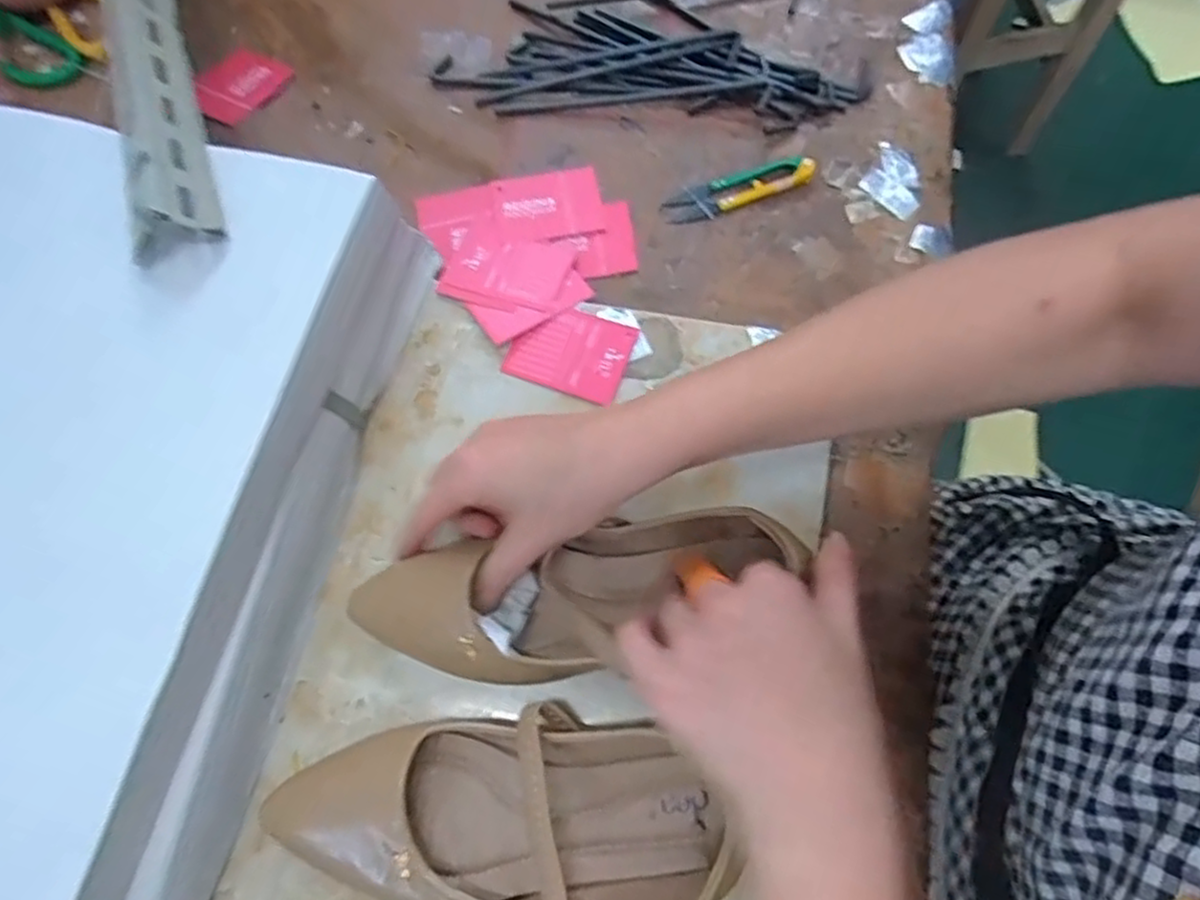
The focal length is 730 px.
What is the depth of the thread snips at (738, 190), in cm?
49.0
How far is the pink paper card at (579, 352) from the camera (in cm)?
45.4
